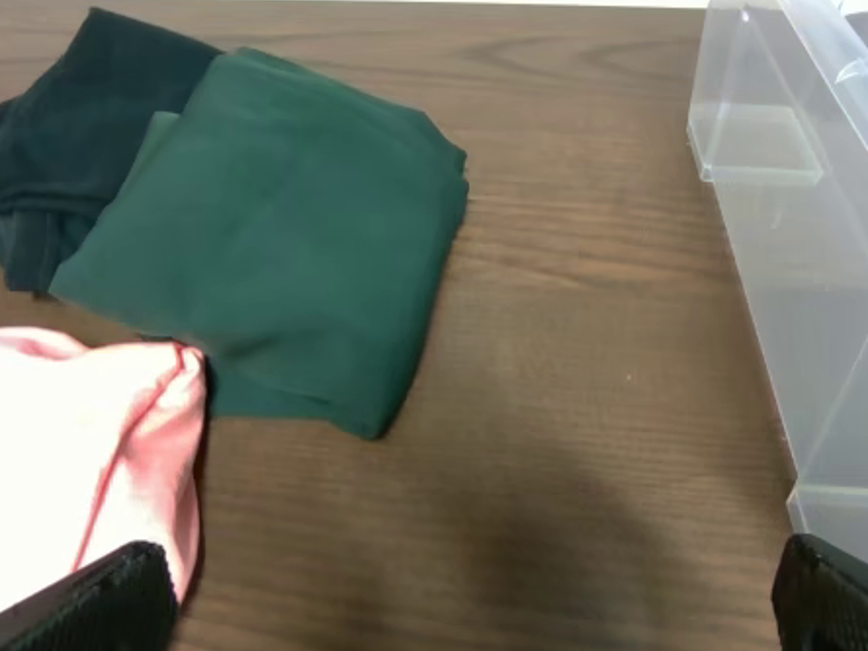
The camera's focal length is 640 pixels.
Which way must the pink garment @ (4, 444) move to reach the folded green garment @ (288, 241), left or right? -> right
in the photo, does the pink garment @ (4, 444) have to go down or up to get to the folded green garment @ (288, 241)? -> up
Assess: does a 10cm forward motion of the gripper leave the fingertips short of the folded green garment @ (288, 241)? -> yes
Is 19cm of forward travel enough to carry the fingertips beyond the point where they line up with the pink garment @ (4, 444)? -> yes
